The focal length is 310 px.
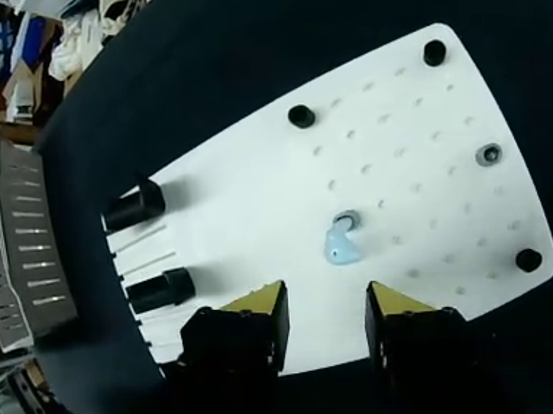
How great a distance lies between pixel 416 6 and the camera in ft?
0.46

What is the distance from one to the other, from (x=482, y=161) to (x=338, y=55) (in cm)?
10.2

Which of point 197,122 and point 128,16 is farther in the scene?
point 128,16

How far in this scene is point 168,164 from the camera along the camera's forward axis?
21.6cm

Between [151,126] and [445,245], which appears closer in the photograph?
[445,245]

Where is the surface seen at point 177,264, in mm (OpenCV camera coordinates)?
(-71, 41, 207)

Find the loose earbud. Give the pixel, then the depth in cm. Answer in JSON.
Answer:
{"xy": [342, 239], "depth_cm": 12.9}

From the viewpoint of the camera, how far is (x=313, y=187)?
0.538 feet

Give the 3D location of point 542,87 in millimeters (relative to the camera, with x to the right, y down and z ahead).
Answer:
(147, -64, 113)

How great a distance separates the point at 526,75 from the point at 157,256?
271mm

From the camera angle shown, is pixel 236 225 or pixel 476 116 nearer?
pixel 476 116

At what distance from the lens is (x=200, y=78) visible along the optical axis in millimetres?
202

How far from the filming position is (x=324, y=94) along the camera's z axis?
159mm

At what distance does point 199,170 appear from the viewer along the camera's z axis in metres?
0.20

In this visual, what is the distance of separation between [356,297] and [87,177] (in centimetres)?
26.9

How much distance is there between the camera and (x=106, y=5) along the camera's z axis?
457mm

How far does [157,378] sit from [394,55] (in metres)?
0.32

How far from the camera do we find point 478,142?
0.13 metres
